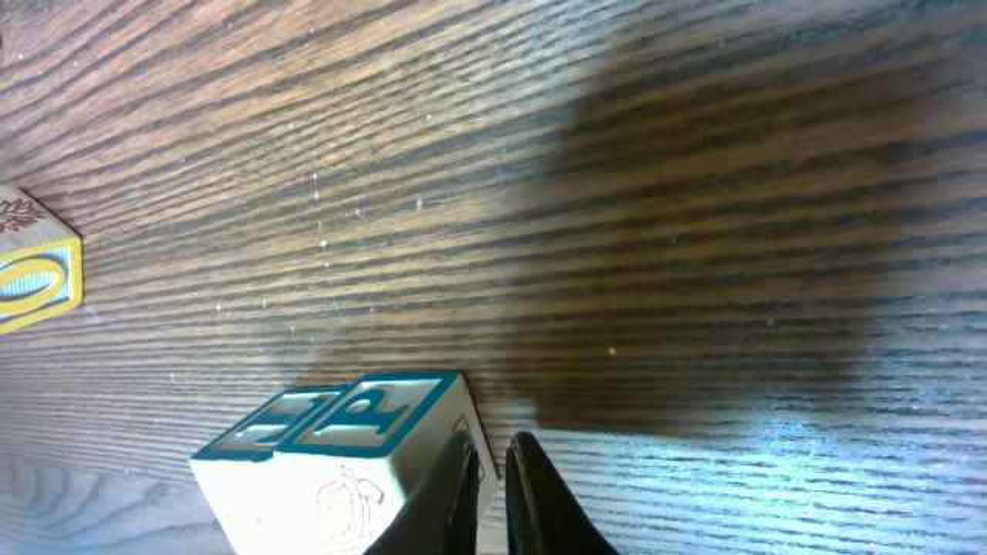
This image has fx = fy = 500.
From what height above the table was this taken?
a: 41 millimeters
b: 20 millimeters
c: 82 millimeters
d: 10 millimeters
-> c
